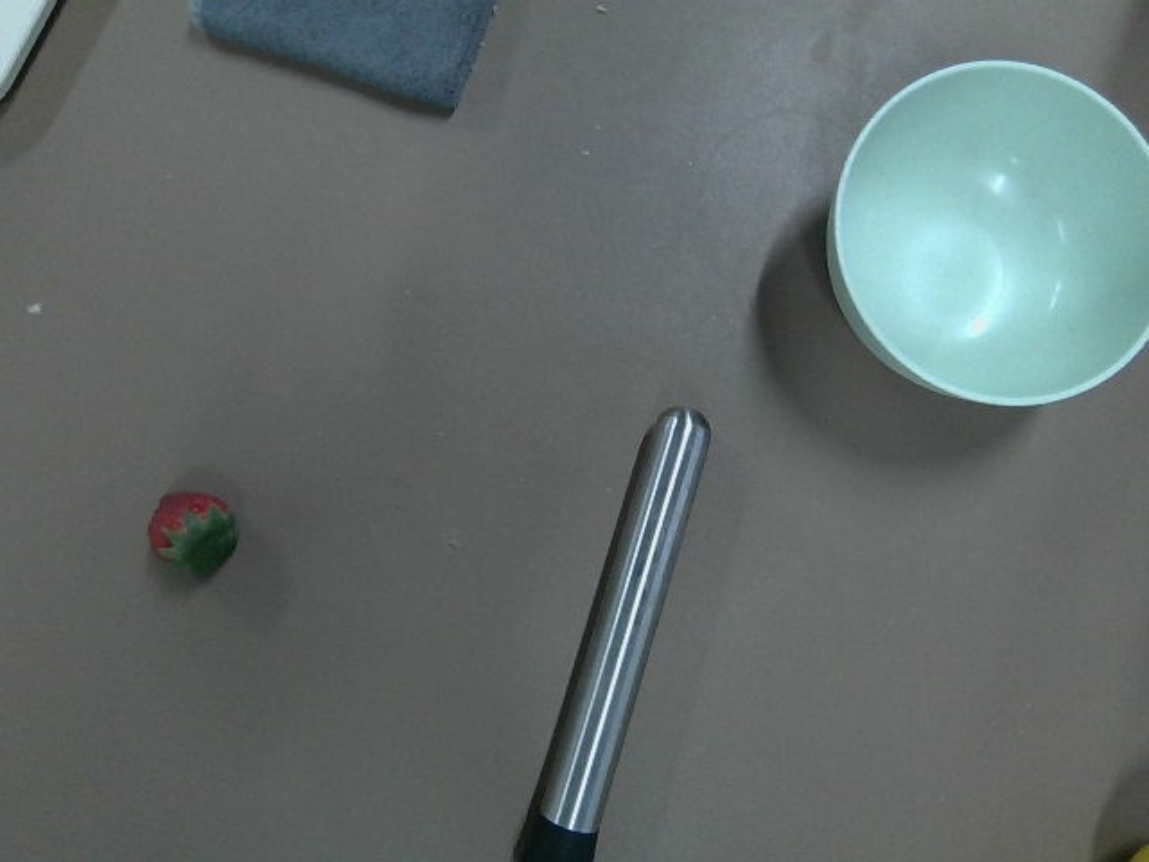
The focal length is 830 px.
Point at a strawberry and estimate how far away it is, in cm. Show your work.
Location: (192, 534)
Endpoints: (154, 511), (234, 549)
Size in pixels = sqrt((234 - 154)^2 + (549 - 511)^2) = 89 px
Real size: about 3.3 cm
Depth = focal length * real size / size in pixels = 830 * 3.3 / 89 = 30.8 cm
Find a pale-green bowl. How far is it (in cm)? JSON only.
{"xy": [988, 241], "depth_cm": 35.9}
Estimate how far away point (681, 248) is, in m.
0.365
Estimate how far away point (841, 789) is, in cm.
34.8
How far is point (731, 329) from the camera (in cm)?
36.3
